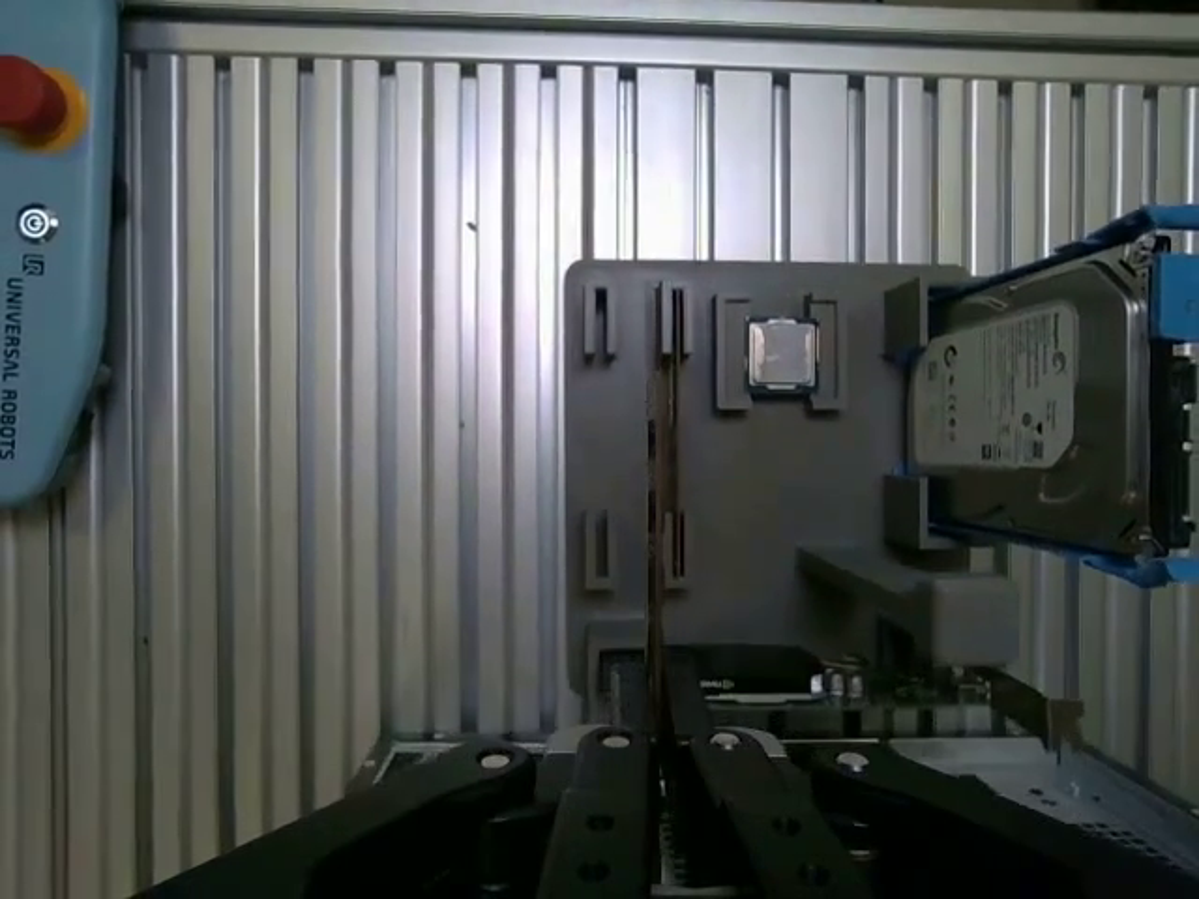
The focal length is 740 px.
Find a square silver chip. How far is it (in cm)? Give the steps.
Pixel: (780, 364)
Edge pixels: (783, 319), (783, 392)
Span in pixels = 392 - 319 = 73 px
True span ~ 3.5 cm
Depth = focal length * true span / span in pixels = 740 * 3.5 / 73 = 35.5 cm
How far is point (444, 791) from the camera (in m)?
0.096
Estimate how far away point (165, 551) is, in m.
0.360
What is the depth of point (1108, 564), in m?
0.244
